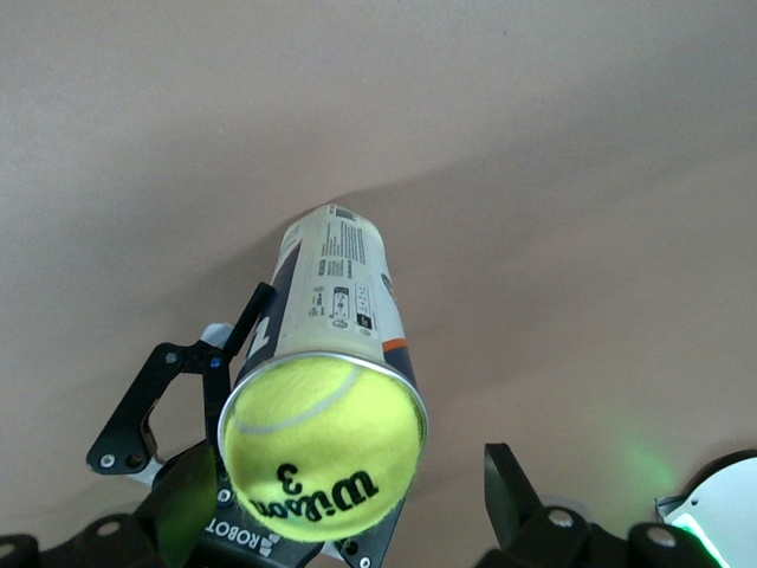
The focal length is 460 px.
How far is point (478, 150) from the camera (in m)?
0.328
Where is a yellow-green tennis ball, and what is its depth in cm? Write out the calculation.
Position in the image: (322, 434)
Edges: (226, 417), (410, 481)
Span in the image = sqrt((410 - 226)^2 + (481 - 417)^2) = 195 px
True span: about 6.9 cm
Distance = focal length * true span / span in the image = 460 * 6.9 / 195 = 16.3 cm
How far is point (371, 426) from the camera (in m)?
0.154
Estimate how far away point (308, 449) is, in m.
0.148
